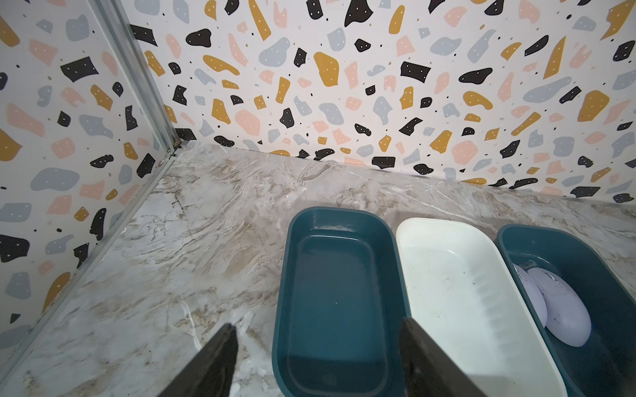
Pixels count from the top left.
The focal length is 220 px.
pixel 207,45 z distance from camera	0.40m
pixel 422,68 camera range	0.39m
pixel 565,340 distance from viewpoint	0.32m
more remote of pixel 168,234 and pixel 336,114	pixel 336,114
